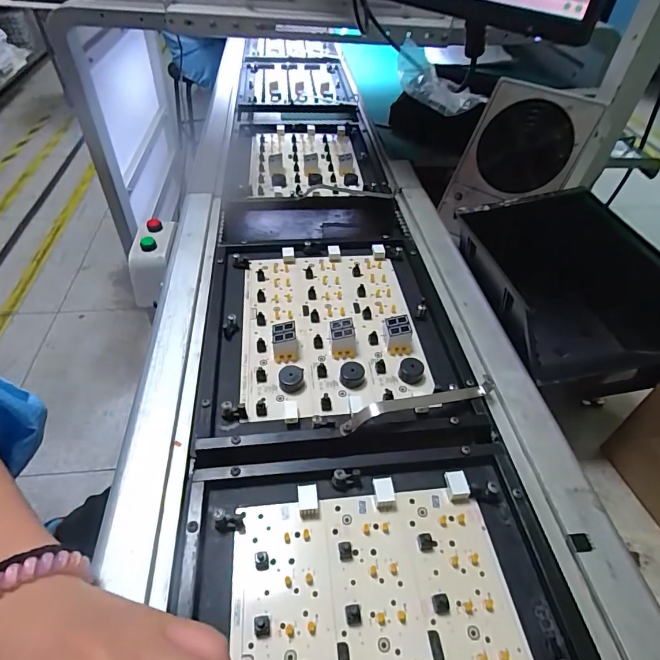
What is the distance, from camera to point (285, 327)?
0.379 m

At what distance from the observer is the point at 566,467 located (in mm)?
308

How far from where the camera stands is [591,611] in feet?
0.808

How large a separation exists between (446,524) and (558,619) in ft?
0.254

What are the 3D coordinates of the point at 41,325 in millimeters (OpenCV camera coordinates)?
(-994, -17, 1453)

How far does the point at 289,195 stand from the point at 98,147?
1.986ft

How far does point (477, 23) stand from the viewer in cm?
45.7

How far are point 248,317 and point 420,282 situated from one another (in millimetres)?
192

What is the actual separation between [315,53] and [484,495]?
1063mm

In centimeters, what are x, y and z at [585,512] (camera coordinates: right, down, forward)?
(17.3, 12.3, 28.4)

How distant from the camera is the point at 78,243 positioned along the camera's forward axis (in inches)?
68.71

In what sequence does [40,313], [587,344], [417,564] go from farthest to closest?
1. [40,313]
2. [587,344]
3. [417,564]

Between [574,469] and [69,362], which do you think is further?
[69,362]

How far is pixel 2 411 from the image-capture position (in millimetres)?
321

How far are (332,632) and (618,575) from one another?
0.582ft

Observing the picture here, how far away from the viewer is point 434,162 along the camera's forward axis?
0.685 meters

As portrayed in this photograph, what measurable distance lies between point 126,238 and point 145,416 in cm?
86.0

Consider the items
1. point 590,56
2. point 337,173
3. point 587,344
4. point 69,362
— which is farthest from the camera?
point 69,362

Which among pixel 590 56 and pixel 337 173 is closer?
pixel 337 173

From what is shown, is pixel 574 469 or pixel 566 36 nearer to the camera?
pixel 574 469

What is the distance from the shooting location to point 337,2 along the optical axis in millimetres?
733

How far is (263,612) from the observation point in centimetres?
24.7

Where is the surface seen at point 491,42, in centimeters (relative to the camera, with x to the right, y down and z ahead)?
(30.4, -54.1, 79.3)
